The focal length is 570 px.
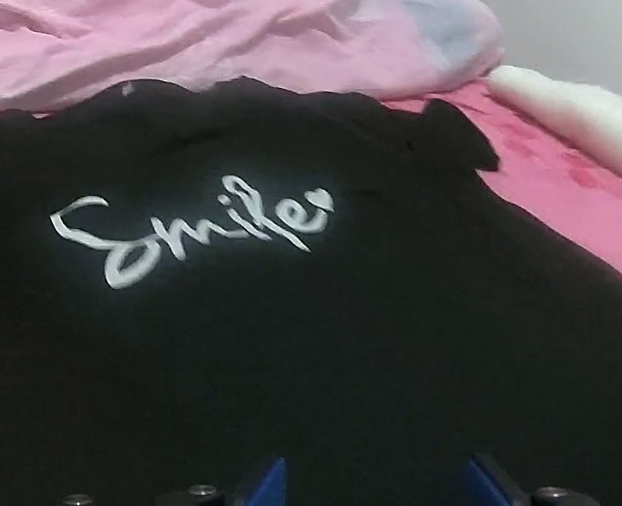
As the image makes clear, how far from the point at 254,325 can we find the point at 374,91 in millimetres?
406

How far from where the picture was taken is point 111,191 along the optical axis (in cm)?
35.0

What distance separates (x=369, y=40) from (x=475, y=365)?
1.567 ft

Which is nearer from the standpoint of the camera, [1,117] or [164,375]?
[164,375]

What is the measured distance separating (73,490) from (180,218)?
0.191m

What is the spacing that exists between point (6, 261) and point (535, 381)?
28.4 cm

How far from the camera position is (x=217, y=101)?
0.459 meters

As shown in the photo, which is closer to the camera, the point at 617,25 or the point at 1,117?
the point at 1,117

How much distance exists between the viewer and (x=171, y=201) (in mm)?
351

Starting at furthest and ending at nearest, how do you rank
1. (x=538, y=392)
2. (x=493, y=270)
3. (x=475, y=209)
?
(x=475, y=209)
(x=493, y=270)
(x=538, y=392)

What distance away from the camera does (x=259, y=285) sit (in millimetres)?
293

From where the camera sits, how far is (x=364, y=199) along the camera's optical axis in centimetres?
39.4

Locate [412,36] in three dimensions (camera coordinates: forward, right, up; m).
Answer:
(0.682, 0.122, 0.279)

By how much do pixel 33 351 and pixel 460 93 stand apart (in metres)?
0.647

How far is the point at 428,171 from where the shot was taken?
1.496 feet

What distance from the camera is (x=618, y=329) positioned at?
1.009ft

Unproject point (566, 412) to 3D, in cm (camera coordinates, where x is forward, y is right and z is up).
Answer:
(24.8, 12.3, -7.6)

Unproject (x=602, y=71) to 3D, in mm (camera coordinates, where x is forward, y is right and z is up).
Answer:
(1472, 842, 570)

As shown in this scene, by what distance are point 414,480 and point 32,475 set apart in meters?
0.145

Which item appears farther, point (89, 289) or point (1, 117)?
point (1, 117)

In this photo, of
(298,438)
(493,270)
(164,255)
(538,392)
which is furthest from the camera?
(493,270)

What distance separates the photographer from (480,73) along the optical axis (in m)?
0.772

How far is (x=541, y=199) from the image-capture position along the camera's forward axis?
18.81 inches
